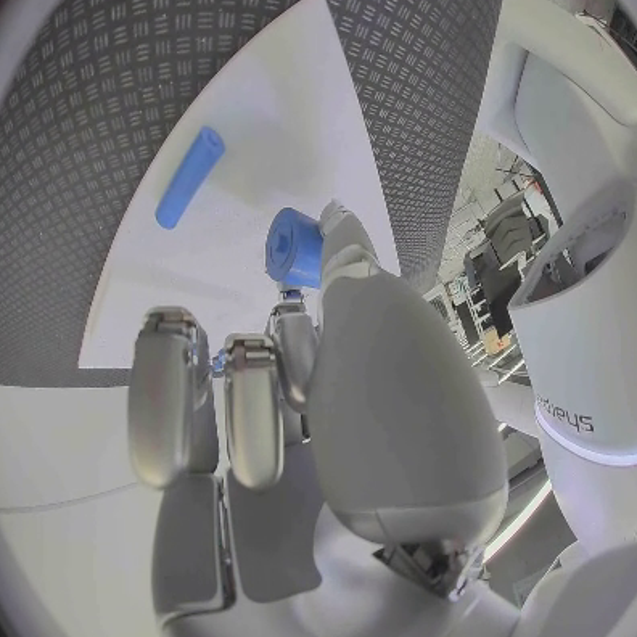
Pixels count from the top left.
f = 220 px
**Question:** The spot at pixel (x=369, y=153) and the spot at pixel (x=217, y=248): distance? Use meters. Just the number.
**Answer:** 0.126

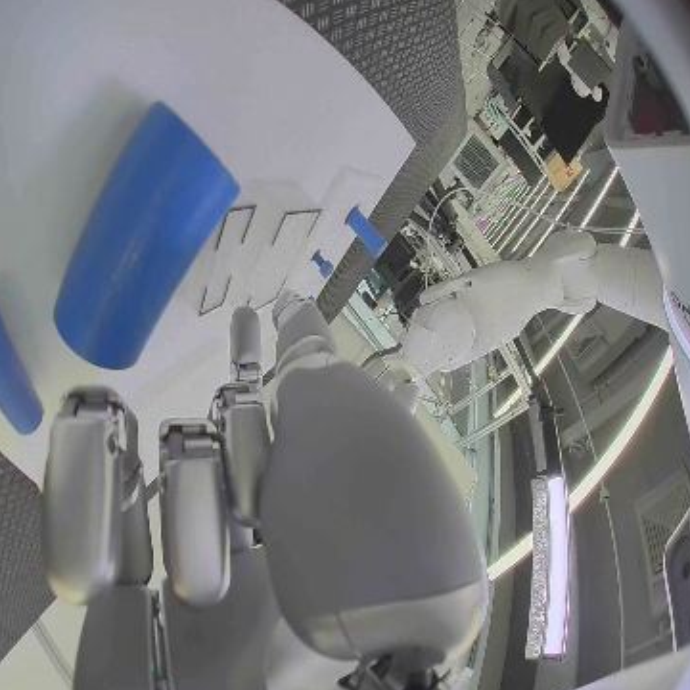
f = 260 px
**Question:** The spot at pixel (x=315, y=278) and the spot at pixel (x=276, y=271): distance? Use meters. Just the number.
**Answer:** 0.118

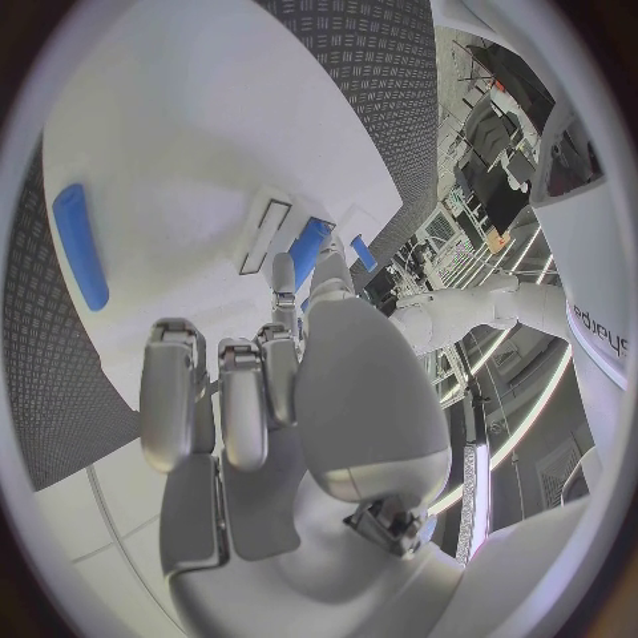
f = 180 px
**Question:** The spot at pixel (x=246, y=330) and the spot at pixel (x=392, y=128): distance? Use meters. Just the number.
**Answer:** 0.245

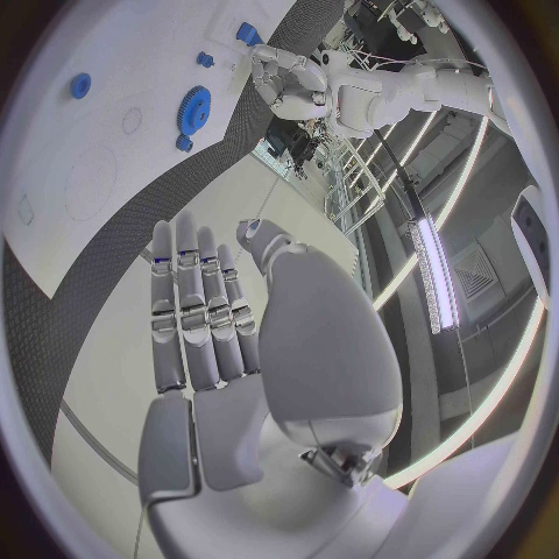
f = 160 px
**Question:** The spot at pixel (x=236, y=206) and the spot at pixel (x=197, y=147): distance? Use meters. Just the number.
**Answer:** 0.997

